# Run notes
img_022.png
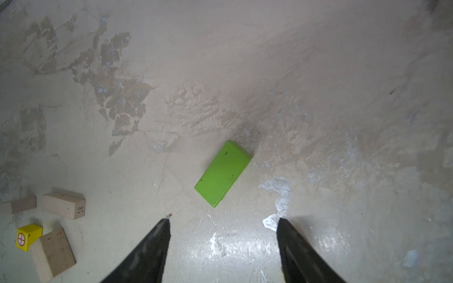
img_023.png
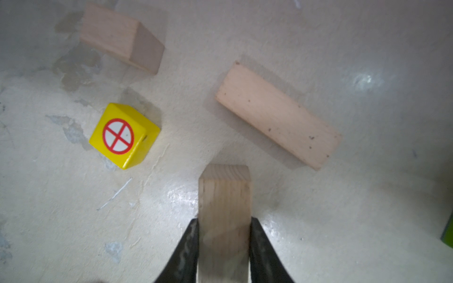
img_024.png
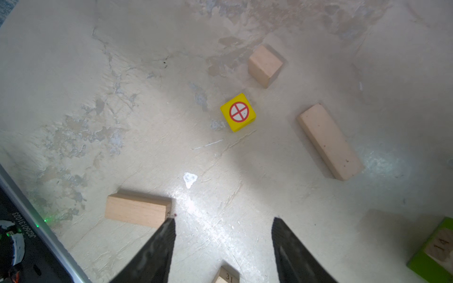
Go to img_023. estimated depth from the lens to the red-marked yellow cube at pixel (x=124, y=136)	9.8 centimetres
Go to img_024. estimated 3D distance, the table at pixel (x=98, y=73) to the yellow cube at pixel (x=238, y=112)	20.3 centimetres
